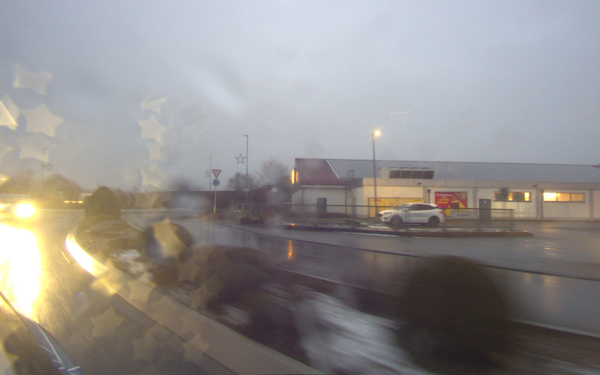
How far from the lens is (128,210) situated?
31.8 meters

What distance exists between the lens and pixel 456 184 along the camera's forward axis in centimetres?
3184

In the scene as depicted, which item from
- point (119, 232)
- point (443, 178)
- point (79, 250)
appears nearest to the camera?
point (79, 250)

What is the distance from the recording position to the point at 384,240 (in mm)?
12068

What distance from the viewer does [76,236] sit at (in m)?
10.6

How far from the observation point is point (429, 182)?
31727 millimetres

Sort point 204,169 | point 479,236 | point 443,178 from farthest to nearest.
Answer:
point 443,178
point 204,169
point 479,236

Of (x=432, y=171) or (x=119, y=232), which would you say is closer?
(x=119, y=232)

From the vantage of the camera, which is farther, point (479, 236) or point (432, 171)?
point (432, 171)

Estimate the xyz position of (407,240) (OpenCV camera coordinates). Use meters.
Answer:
(4.38, 2.06, 12.22)

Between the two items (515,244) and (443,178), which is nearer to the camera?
(515,244)

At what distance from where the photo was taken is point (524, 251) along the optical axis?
364 inches

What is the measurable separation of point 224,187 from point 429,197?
20389mm

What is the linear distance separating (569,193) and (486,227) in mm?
27282

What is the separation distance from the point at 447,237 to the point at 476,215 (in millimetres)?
1792

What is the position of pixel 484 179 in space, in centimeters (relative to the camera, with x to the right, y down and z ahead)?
(1959, -69, 3229)

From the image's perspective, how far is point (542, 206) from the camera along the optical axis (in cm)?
3230

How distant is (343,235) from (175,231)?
8.29 m

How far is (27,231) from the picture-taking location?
15354 millimetres

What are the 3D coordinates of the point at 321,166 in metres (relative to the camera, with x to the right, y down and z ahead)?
(3.79, -2.93, 46.04)

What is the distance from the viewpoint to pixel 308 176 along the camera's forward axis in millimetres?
39908

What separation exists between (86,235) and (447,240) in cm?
1478

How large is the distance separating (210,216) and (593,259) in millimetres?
19660
